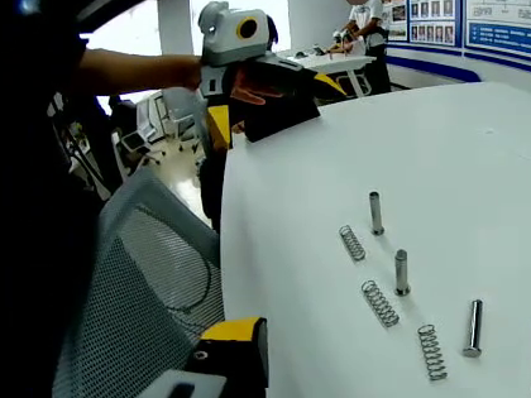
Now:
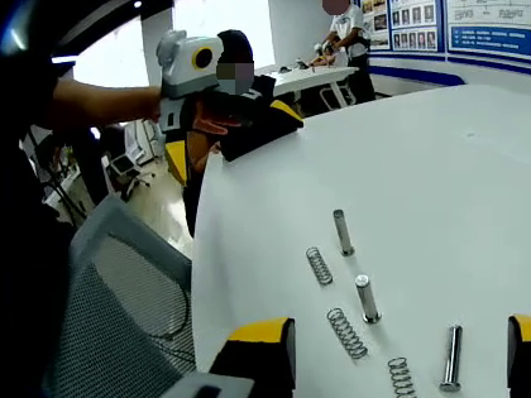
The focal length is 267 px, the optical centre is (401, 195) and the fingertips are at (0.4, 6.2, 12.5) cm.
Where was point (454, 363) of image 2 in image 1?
[475, 331]
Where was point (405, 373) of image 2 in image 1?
[433, 339]
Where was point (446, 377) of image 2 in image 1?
[469, 343]
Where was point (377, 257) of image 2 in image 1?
[406, 237]
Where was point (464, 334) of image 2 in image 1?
[484, 307]
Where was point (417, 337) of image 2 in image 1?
[443, 309]
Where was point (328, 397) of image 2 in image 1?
[362, 360]
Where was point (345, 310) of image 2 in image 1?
[378, 282]
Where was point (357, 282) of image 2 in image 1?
[396, 256]
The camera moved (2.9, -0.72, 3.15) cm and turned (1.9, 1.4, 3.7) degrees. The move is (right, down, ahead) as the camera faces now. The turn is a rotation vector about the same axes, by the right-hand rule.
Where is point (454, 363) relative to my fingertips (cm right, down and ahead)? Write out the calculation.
In image 1: (475, 331)
Lens distortion: too large to triangulate
Estimated depth ≈ 18.2 cm
Right of the camera ≈ 4.2 cm
Down from the camera ≈ 13.6 cm
Offset = (right, down, depth) − fingertips = (4.2, 13.6, 18.2) − (0.4, 6.2, 12.5) = (3.8, 7.4, 5.7) cm
If I closed now, would that point be between the fingertips? no
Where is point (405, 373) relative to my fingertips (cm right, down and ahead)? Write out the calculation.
In image 1: (433, 339)
Lens distortion: too large to triangulate
Estimated depth ≈ 18.3 cm
Right of the camera ≈ 0.3 cm
Down from the camera ≈ 14.6 cm
Offset = (right, down, depth) − fingertips = (0.3, 14.6, 18.3) − (0.4, 6.2, 12.5) = (-0.1, 8.4, 5.8) cm
If I closed now, would that point be between the fingertips? no
